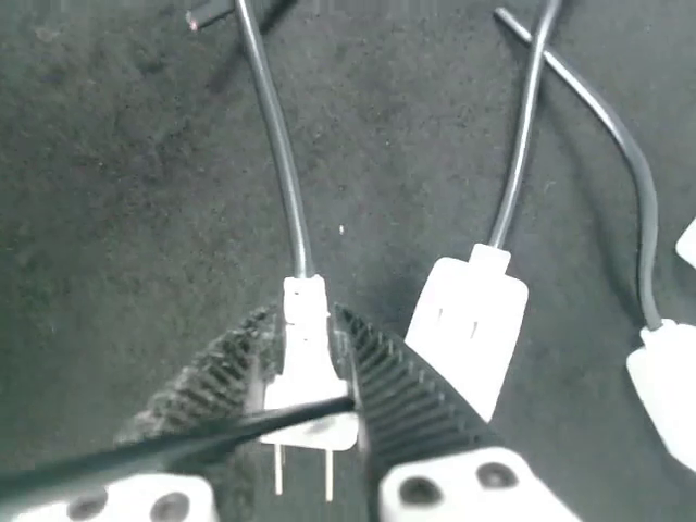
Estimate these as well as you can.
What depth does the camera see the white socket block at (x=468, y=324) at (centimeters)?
~14 centimeters
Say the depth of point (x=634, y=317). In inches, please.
~7 inches
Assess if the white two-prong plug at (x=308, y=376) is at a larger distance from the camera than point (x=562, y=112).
no
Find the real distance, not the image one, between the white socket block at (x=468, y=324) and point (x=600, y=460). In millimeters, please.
~99 millimeters
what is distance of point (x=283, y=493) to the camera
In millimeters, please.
~177 millimeters
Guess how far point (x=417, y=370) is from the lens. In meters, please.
~0.10 meters
